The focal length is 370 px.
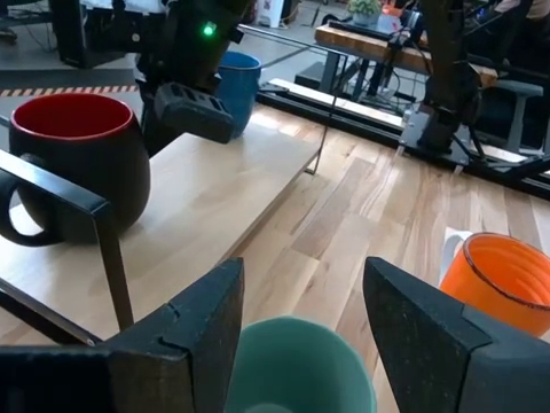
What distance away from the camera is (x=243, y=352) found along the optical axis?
0.23 m

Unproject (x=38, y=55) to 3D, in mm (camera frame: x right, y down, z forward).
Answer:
(-2065, -1315, 3220)

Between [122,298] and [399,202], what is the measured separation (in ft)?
1.47

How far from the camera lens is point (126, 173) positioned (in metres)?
0.29

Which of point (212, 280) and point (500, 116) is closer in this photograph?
point (212, 280)

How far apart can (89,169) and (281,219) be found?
0.26 metres

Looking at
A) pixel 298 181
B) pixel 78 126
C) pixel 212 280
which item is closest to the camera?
pixel 212 280

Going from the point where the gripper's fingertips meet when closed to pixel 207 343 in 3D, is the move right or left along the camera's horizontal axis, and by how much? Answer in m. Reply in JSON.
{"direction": "left", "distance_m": 0.022}

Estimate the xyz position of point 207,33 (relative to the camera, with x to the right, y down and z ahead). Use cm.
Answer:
(-5.1, -13.1, 28.2)

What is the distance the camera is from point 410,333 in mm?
77

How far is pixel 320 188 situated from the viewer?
1.801 ft

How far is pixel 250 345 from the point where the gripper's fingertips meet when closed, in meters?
0.14

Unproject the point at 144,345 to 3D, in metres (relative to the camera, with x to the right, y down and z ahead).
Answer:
(-0.021, 0.022, 0.059)

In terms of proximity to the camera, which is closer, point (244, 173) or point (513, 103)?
point (244, 173)

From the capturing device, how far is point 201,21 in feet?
0.90

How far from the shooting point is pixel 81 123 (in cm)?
31.0

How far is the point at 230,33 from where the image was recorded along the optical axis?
0.29m

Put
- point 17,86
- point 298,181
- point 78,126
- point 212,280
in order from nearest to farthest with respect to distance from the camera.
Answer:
point 212,280 → point 78,126 → point 298,181 → point 17,86

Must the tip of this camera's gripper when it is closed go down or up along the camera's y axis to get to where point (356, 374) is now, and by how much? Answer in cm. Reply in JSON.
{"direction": "down", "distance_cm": 7.7}

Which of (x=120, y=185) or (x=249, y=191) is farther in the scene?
(x=249, y=191)

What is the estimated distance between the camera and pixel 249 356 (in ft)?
0.75

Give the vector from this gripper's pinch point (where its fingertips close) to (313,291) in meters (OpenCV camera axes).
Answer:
(0.029, 0.068, 0.274)

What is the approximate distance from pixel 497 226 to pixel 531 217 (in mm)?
85

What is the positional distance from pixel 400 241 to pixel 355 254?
0.08 metres

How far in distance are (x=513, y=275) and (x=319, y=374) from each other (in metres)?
0.22

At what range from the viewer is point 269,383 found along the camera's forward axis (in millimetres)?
248

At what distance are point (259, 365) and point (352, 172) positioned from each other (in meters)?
0.42
